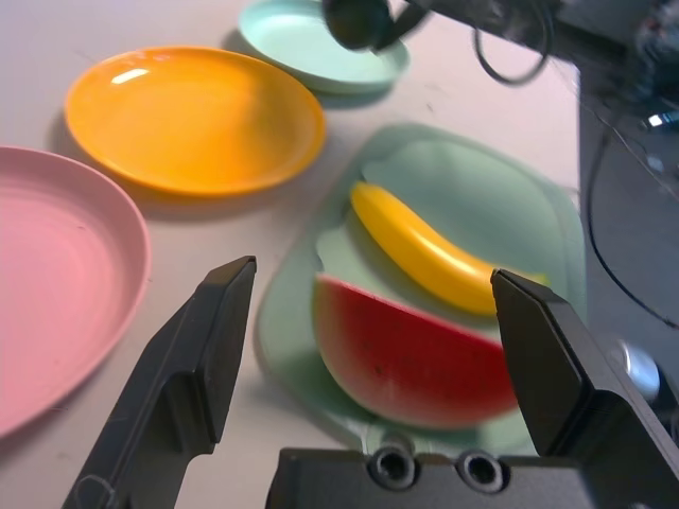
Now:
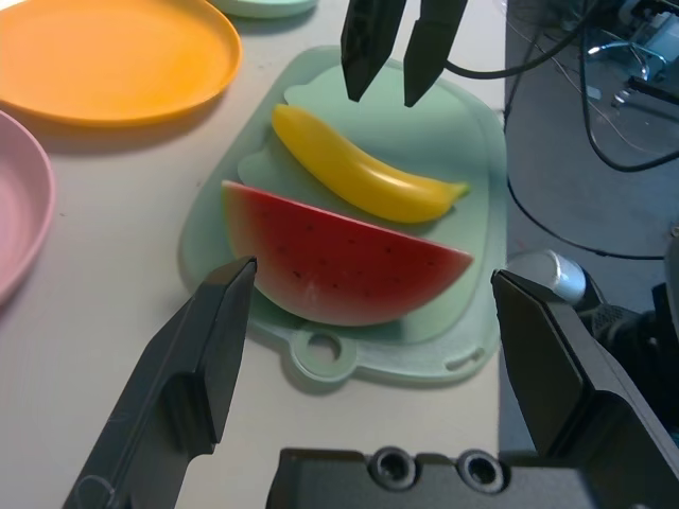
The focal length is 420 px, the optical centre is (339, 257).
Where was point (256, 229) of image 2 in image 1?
[344, 325]
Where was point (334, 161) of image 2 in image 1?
[412, 245]
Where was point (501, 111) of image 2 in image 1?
[575, 193]
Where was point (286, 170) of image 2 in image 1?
[362, 249]
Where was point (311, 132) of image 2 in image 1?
[390, 213]
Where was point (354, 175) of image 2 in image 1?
[431, 261]
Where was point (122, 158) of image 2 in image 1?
[208, 227]
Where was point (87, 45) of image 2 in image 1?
[185, 116]
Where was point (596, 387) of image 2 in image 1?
on the gripper
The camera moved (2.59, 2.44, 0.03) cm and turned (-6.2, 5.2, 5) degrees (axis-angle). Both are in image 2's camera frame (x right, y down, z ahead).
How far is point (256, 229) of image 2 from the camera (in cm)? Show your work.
Match in image 1: (344, 325)
Lens distortion: small
Without the rotation = (344, 325) rotated by (6.2, -5.2, -5) degrees = (310, 280)
Disparity in x = 310 − 256 = 54 px
Pixels from centre = 310 − 339 = -29 px
Depth = (focal length × move right − pixels from centre × move ahead) / disparity = (420 × 2.59 − (-29) × 0.03) / 54 = (1087.8 − (-0.87)) / 54 = 1088.67 / 54 = 20.2 cm
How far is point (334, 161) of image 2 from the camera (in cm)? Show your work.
Match in image 1: (412, 245)
Lens distortion: small
Without the rotation = (412, 245) rotated by (6.2, -5.2, -5) degrees = (370, 195)
Disparity in x = 370 − 334 = 36 px
Pixels from centre = 370 − 339 = 31 px
Depth = (focal length × move right − pixels from centre × move ahead) / disparity = (420 × 2.59 − 31 × 0.03) / 36 = (1087.8 − 0.93) / 36 = 1086.87 / 36 = 30.2 cm
